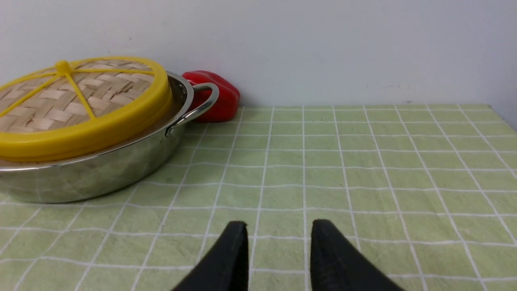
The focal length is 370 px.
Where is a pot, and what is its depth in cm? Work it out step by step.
Pixel: (81, 178)
Endpoints: (16, 198), (218, 93)
Apparent size = √((218 - 16)² + (198 - 93)²) = 228 px
True size ≈ 24.9 cm
Depth = focal length × true size / apparent size = 370 × 24.9 / 228 = 40.4 cm
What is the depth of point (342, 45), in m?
0.54
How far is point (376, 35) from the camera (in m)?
0.53
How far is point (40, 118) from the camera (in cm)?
38.2
